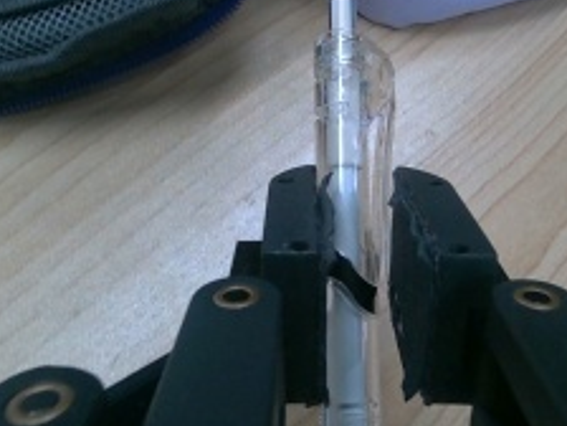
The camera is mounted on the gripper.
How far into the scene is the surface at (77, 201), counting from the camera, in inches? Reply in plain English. Depth: 5.6 inches.
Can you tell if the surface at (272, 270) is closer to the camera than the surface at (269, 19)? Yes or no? Yes
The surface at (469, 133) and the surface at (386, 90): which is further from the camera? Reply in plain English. the surface at (469, 133)
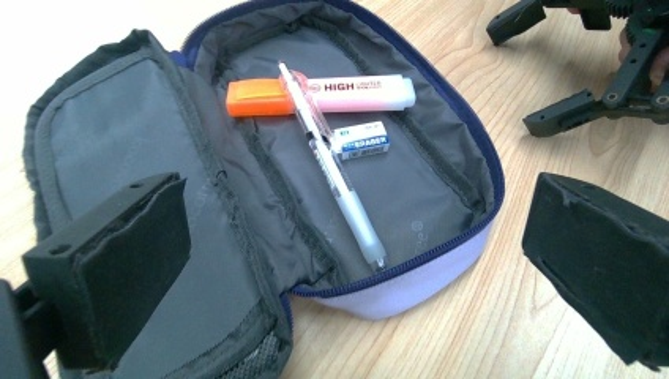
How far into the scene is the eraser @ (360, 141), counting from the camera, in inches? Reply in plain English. Depth: 8.3 inches.
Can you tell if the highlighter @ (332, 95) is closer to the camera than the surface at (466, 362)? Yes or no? No
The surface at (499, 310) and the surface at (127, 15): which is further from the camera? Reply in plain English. the surface at (127, 15)
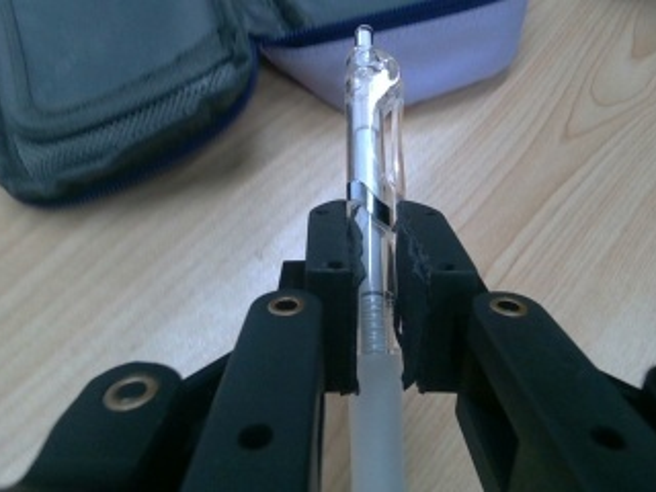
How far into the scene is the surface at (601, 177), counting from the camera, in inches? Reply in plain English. Depth: 7.1 inches.
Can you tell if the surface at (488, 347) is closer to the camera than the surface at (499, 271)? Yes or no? Yes
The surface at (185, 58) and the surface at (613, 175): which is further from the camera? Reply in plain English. the surface at (613, 175)
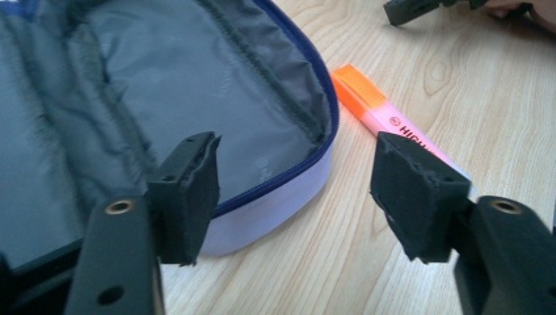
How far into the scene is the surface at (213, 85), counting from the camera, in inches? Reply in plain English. Depth: 7.6 inches.
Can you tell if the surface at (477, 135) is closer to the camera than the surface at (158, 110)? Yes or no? No
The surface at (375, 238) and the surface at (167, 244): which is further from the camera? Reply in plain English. the surface at (375, 238)
